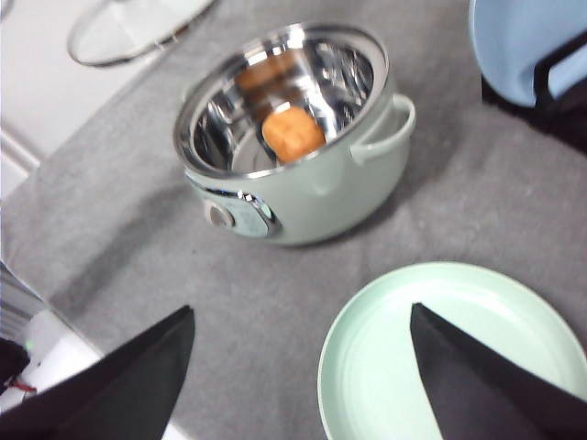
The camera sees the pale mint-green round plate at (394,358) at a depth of 36.0 cm.
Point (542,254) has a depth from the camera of 37.5 cm.
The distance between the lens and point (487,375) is 8.4 cm.
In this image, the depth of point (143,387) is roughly 9.1 cm.
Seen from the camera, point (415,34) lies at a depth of 63.4 cm.
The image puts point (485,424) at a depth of 8.4 cm.
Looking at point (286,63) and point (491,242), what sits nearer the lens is point (491,242).
